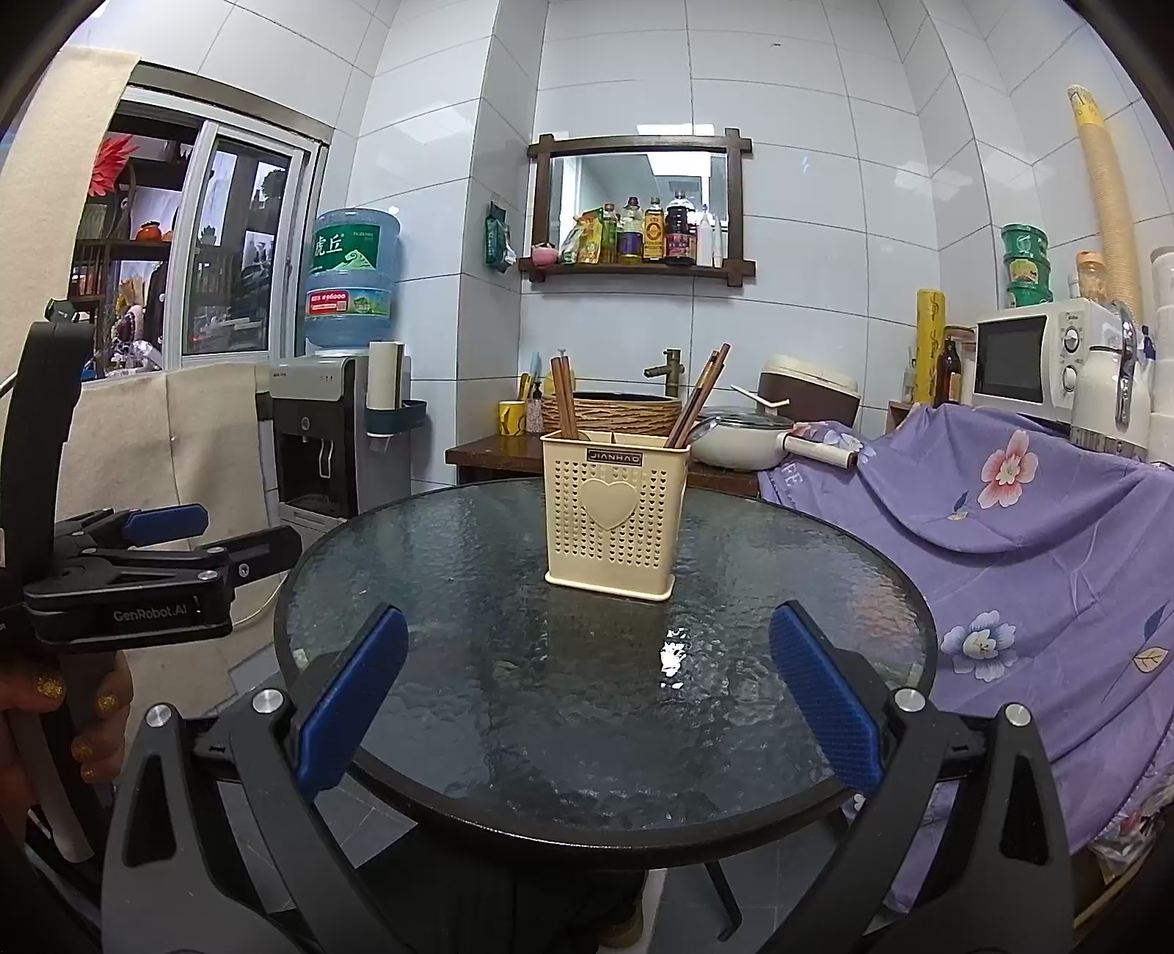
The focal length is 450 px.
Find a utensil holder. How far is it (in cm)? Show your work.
Position in the image: (613, 514)
Endpoints: (546, 505), (678, 521)
Size in the image = sqrt((678 - 546)**2 + (521 - 505)**2) = 133 px
Actual size ~ 13.2 cm
Distance from the camera = focal length * actual size / size in the image = 450 * 13.2 / 133 = 44.7 cm
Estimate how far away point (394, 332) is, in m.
1.207
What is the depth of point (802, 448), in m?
0.923
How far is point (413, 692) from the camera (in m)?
0.285
